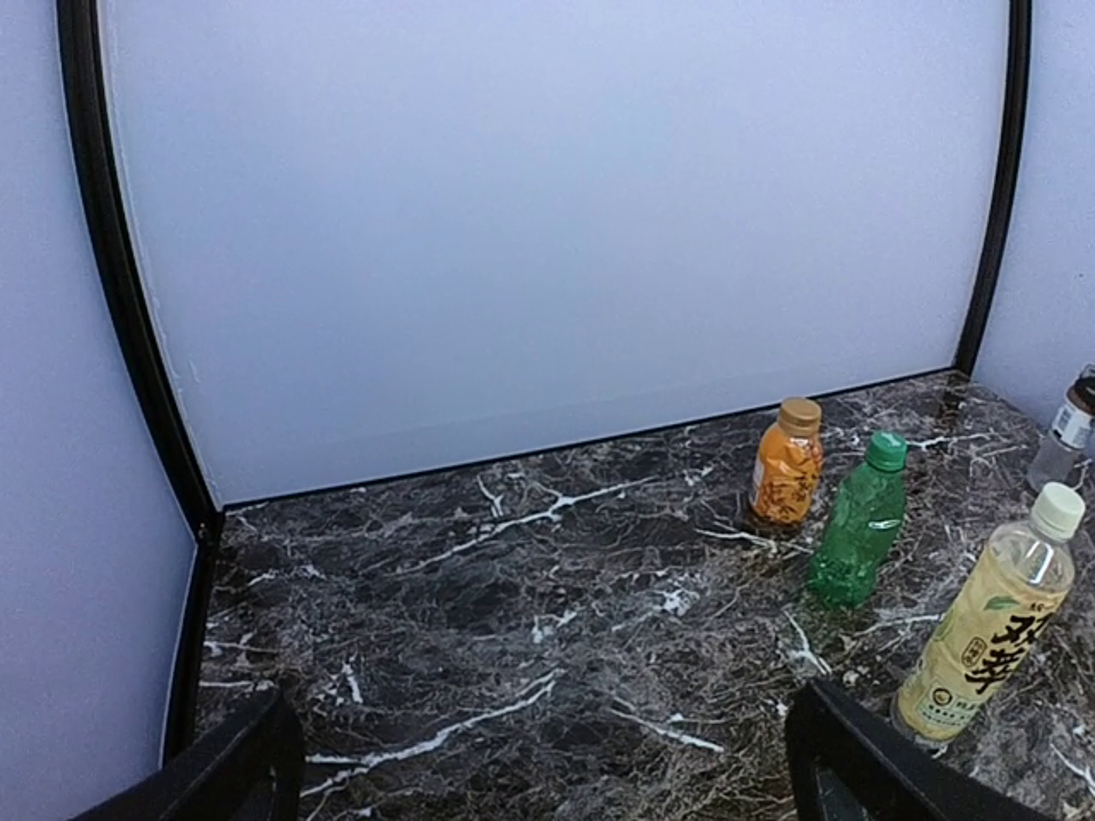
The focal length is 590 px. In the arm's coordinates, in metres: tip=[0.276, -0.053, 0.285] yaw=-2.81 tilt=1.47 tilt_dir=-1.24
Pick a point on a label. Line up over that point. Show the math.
Label: pixel (982, 640)
Going straight down, the gripper lands: below the picture
Offset right in the picture: about 0.261 m
Offset up in the picture: about 0.103 m
Picture right, in the arm's axes = (cos(yaw), sin(yaw)) = (cos(-2.81), sin(-2.81)) = (-0.946, -0.326)
Picture up, in the arm's axes = (-sin(yaw), cos(yaw)) = (0.326, -0.946)
Move = offset right * picture right + offset up * picture up = 0.261 * (-0.946, -0.326) + 0.103 * (0.326, -0.946) = (-0.213, -0.183) m
Goal = tip + move = (0.276, -0.053) + (-0.213, -0.183) = (0.063, -0.236) m
Distance to move = sqrt((-0.213)^2 + (-0.183)^2) = 0.281 m
Lined up to begin with (within 0.02 m)? 0.281 >= 0.02, so no
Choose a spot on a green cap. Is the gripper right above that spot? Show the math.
Green cap: pixel (887, 448)
Going straight down, the gripper lands: below the picture
Offset right in the picture: about 0.249 m
Offset up in the picture: about 0.252 m
Picture right, in the arm's axes = (cos(yaw), sin(yaw)) = (cos(-2.81), sin(-2.81)) = (-0.946, -0.326)
Picture up, in the arm's axes = (-sin(yaw), cos(yaw)) = (0.326, -0.946)
Move = offset right * picture right + offset up * picture up = 0.249 * (-0.946, -0.326) + 0.252 * (0.326, -0.946) = (-0.153, -0.320) m
Goal = tip + move = (0.276, -0.053) + (-0.153, -0.320) = (0.123, -0.373) m
Distance to move = sqrt((-0.153)^2 + (-0.320)^2) = 0.355 m
Lined up (within 0.02 m)? 0.355 >= 0.02, so no
